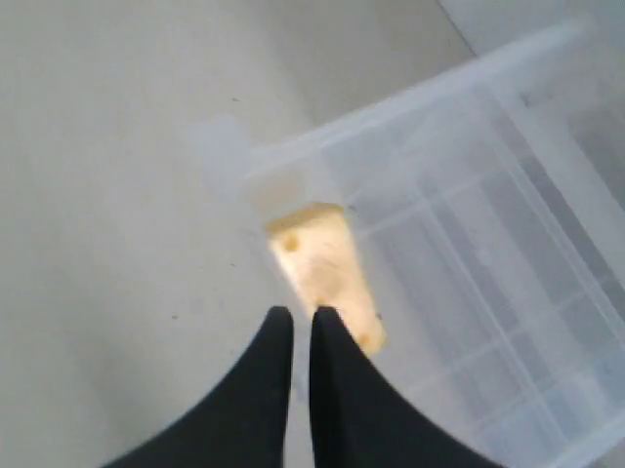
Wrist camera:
Would you say the spot at pixel [53, 280] sits under 10 centimeters away from the camera? Answer yes or no.
Answer: no
Depth estimate for the spot at pixel [151, 38], please. Reply in plain English.
Answer: The camera's distance to the spot at pixel [151, 38] comes out to 38.3 centimeters.
Along the viewing direction, how far away is the spot at pixel [41, 61]? Reply in plain English.
Answer: From where the picture was taken, the spot at pixel [41, 61] is about 34.0 centimeters away.
what depth is the spot at pixel [111, 69] at
Reply in plain English.
Answer: The camera's distance to the spot at pixel [111, 69] comes out to 35.8 centimeters.
Taking 25 centimeters as the threshold, is the spot at pixel [117, 65] beyond it from the camera? Answer yes or no.
Answer: yes
